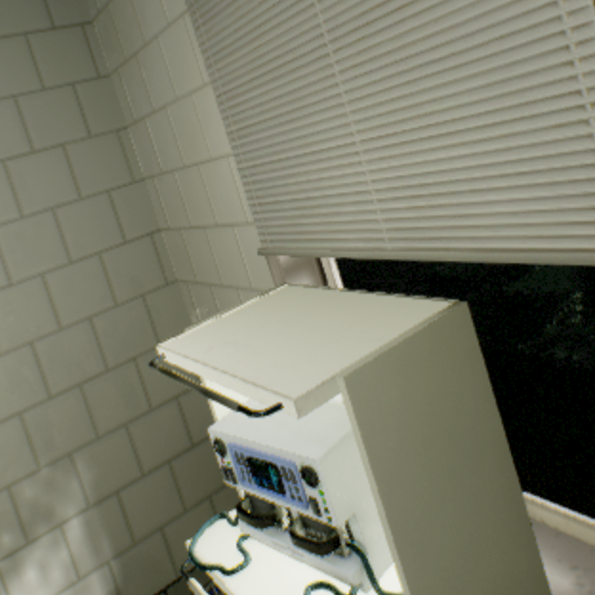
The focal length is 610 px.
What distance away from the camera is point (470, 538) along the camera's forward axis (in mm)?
1087

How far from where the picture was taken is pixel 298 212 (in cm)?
175

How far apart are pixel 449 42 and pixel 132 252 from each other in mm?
1995

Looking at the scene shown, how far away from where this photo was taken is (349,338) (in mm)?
1071

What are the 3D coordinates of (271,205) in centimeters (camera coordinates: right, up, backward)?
(-8, 29, -185)

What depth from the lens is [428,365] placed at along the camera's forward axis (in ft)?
3.34

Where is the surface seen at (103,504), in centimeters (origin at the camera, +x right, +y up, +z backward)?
(-83, -84, -282)

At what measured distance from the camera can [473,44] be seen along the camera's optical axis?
3.44 ft

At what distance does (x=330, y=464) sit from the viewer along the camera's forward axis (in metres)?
1.10

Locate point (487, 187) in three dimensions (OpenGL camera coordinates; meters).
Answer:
(0.37, 0.22, -1.17)

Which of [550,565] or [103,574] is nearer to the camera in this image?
[550,565]

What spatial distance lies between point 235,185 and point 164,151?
552 millimetres

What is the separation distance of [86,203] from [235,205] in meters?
0.88

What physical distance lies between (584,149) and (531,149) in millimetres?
98

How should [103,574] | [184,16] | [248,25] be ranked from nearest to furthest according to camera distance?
[248,25] → [184,16] → [103,574]

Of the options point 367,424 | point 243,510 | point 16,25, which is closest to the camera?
point 367,424

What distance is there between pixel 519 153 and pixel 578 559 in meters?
1.01

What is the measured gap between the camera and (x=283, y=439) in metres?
1.18

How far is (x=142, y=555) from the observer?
2.94 metres

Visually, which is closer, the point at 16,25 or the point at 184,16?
the point at 184,16

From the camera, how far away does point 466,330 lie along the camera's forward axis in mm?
1061

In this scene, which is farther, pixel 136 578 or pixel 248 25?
pixel 136 578

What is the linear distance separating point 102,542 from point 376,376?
7.48ft
